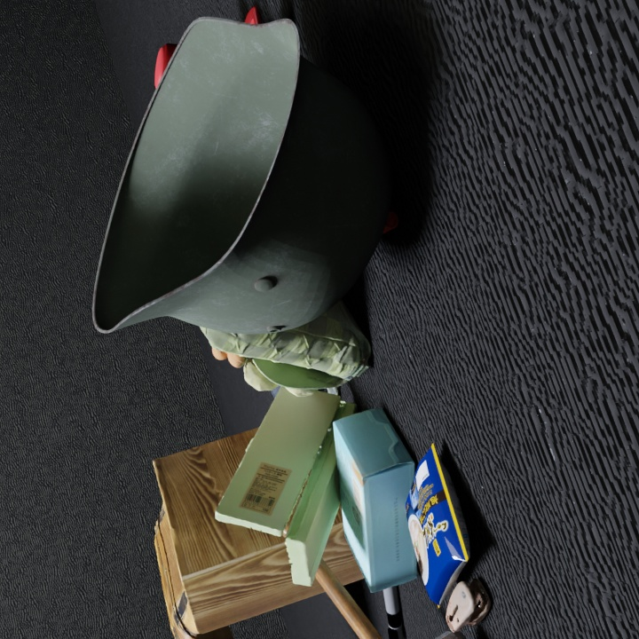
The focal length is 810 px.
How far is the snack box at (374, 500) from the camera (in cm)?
76.0
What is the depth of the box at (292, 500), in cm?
79.5
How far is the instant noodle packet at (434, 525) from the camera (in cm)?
63.5
